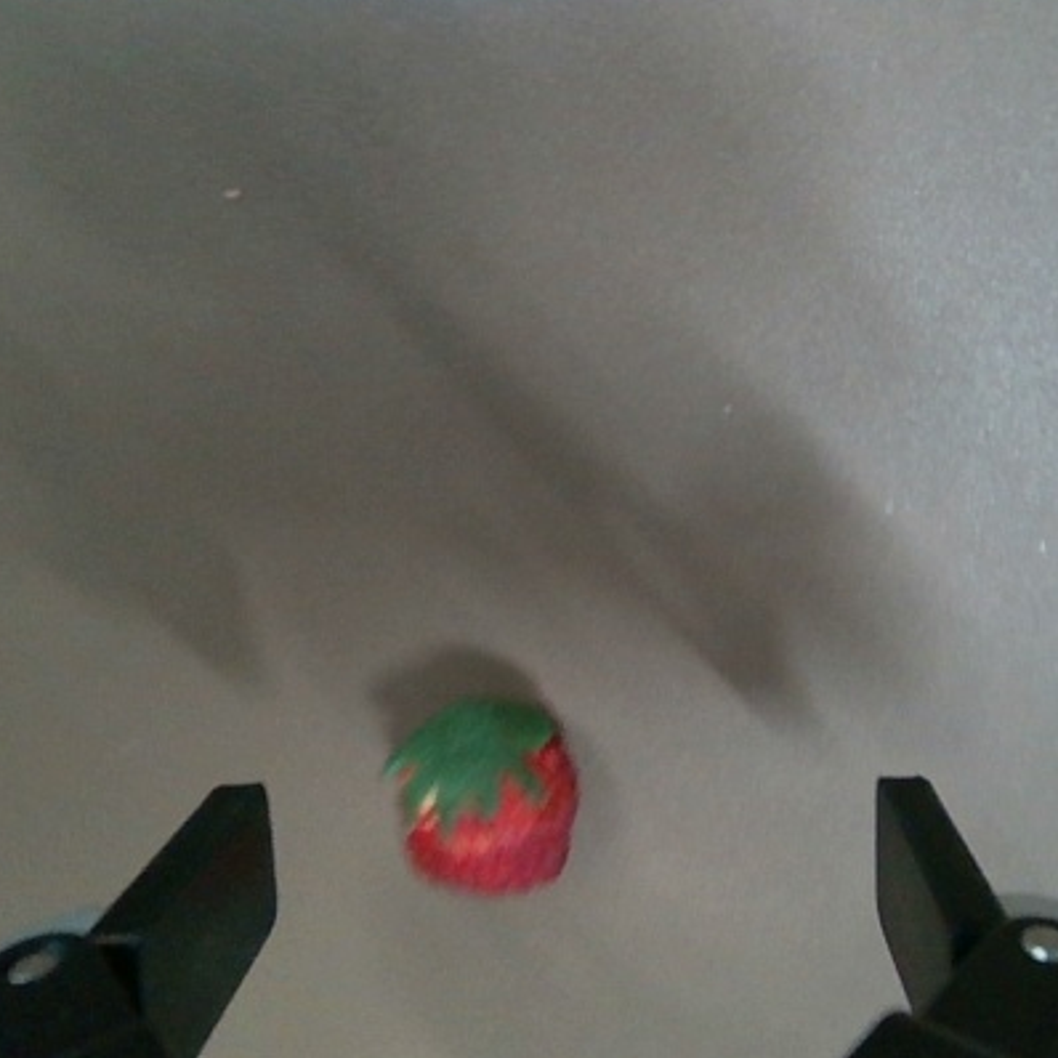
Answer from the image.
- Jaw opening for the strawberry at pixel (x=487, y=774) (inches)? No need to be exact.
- 1 inch
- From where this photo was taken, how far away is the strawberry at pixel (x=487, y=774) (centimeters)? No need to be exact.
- 17 centimeters
